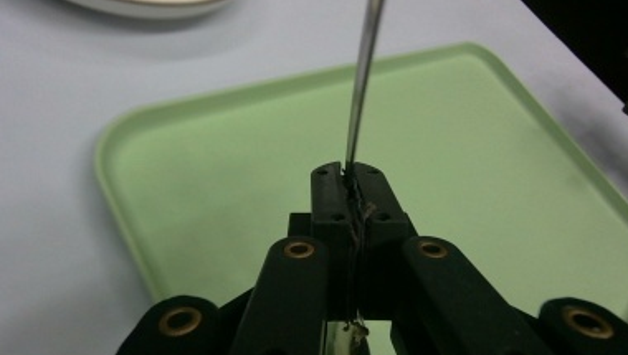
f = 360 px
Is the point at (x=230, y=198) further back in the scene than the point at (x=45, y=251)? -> Yes
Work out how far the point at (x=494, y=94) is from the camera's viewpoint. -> It's about 35.6 centimetres away.
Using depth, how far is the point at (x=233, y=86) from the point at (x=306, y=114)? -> approx 5.3 centimetres
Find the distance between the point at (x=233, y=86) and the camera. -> Maybe 21.6 centimetres.
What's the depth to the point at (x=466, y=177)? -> 27.7 centimetres from the camera.
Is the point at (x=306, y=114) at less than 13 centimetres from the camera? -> No
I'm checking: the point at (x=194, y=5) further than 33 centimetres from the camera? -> No
